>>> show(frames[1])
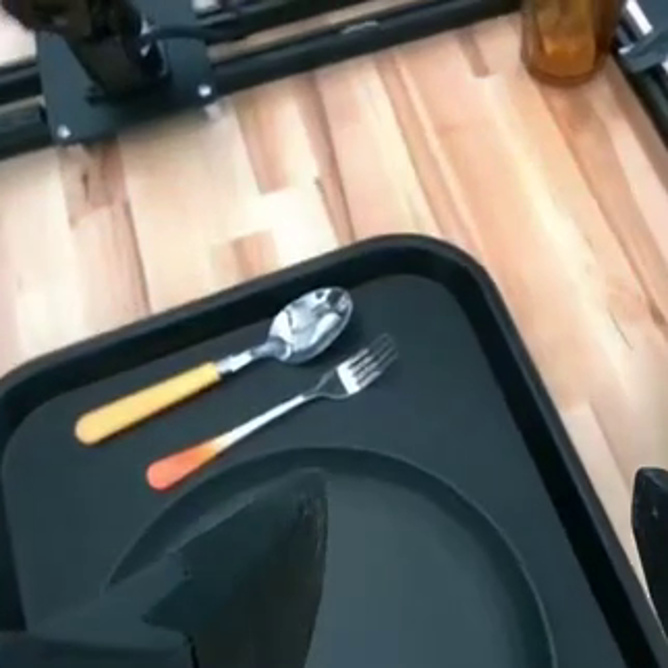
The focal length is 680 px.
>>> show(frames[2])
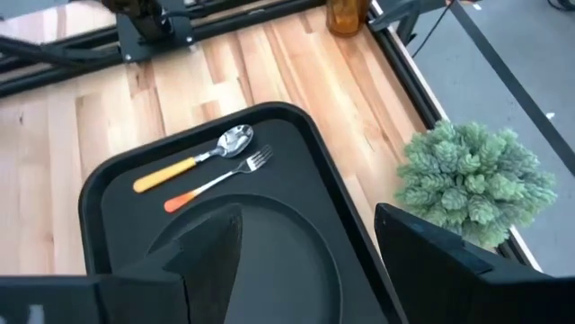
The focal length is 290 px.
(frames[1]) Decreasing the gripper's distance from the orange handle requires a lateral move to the left.
